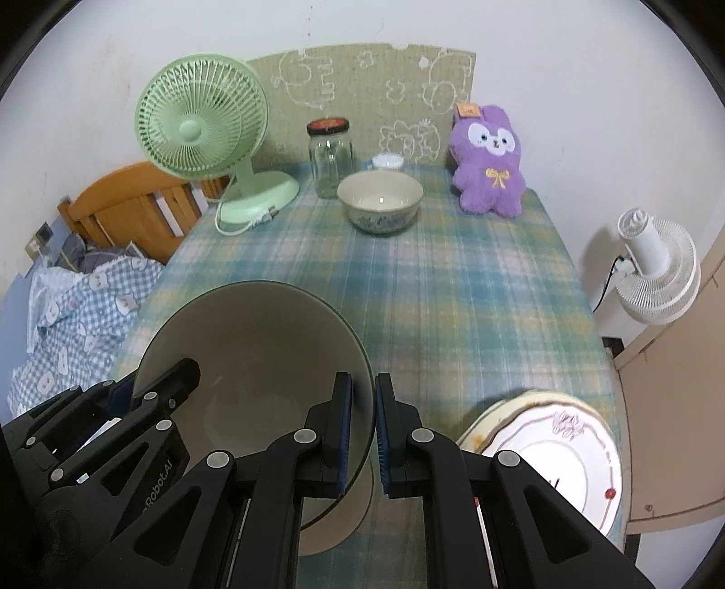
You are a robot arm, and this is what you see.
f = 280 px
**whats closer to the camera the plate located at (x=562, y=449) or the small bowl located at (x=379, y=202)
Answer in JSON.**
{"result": "plate"}

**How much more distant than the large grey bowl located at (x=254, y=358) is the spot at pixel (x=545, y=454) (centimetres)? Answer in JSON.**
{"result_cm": 3.6}

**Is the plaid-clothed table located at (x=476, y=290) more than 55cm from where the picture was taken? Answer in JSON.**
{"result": false}

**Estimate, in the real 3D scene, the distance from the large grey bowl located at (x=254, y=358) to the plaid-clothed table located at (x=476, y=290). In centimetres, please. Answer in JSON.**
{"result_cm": 28.7}

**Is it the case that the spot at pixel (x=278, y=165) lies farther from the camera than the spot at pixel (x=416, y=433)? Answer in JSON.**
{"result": true}

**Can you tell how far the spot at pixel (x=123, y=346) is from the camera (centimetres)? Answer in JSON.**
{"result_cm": 31.3}

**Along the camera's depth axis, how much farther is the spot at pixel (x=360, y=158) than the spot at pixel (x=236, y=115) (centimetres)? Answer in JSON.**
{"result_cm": 26.2}

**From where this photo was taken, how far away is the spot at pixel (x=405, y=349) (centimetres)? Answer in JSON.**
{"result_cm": 29.8}

